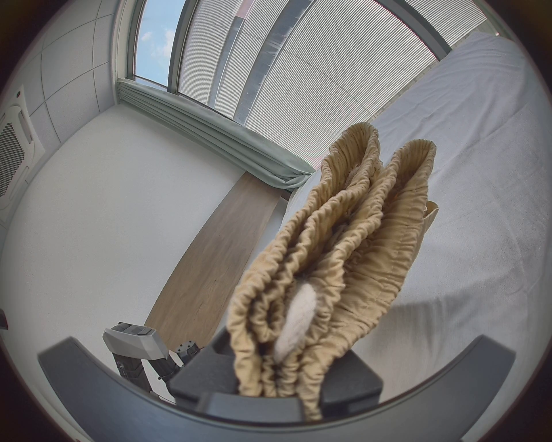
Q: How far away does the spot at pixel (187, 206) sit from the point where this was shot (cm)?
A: Estimated at 100.3 cm.
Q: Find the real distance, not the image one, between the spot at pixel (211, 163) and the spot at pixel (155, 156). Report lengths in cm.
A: Close to 51.4 cm.
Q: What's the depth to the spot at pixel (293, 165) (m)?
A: 1.179 m from the camera.
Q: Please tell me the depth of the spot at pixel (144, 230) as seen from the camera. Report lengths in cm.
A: 79.8 cm.
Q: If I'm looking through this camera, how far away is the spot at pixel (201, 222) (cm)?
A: 100.2 cm.
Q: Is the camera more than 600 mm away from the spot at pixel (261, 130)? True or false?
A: true
